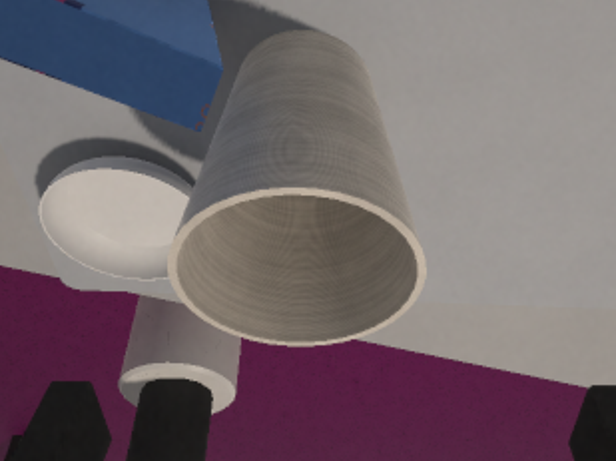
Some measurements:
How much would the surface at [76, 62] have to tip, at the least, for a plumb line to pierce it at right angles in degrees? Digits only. 25
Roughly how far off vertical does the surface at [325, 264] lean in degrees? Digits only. 7
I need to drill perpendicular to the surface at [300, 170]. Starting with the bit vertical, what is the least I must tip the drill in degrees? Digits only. 83
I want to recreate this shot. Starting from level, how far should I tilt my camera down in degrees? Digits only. 42
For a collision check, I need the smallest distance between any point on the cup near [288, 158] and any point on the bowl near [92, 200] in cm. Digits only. 4.1
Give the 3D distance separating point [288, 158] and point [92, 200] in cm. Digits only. 18.4
